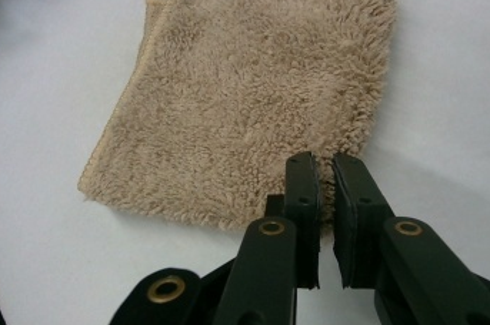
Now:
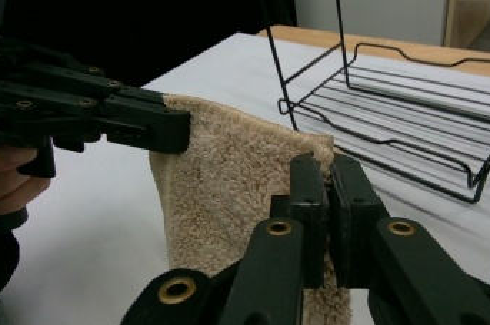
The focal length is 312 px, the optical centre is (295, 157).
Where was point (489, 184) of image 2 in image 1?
out of view
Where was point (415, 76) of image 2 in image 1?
out of view
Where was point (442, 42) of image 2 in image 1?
out of view
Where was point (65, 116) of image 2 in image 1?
out of view
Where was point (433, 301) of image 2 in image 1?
on the gripper
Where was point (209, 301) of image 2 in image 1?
on the gripper
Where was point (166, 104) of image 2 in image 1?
moved
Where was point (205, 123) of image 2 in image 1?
moved
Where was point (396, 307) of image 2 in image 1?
on the gripper
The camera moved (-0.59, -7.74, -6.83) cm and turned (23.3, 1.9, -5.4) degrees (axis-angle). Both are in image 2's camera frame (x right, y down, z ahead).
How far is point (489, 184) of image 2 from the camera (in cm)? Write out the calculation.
Same point in image 1: out of view, so can't triangulate
Depth ≈ 25.8 cm
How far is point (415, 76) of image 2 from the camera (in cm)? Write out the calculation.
Same point in image 1: out of view, so can't triangulate
Depth ≈ 39.8 cm
